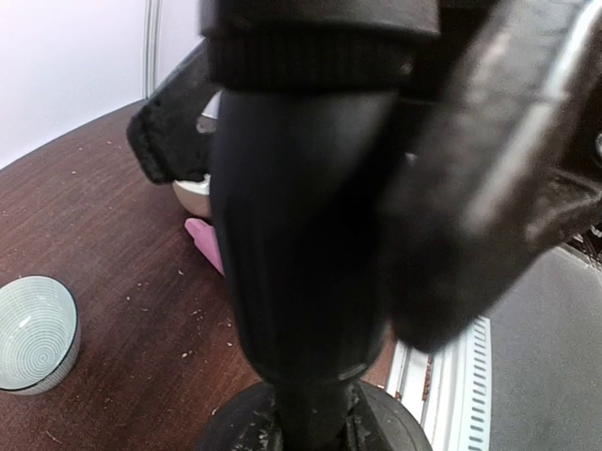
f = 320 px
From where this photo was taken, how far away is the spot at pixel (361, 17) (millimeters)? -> The distance from the camera to the spot at pixel (361, 17) is 30 millimeters.
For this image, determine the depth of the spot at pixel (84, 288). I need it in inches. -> The spot at pixel (84, 288) is at a depth of 11.1 inches.
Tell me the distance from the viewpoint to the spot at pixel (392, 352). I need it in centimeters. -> The z-distance from the camera to the spot at pixel (392, 352) is 31.2 centimeters.
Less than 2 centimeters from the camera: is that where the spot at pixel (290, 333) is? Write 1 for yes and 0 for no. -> 0
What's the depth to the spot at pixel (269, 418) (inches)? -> Along the camera's viewing axis, the spot at pixel (269, 418) is 2.8 inches out.
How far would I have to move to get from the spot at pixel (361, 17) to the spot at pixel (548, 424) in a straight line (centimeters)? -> The spot at pixel (361, 17) and the spot at pixel (548, 424) are 43.9 centimeters apart.
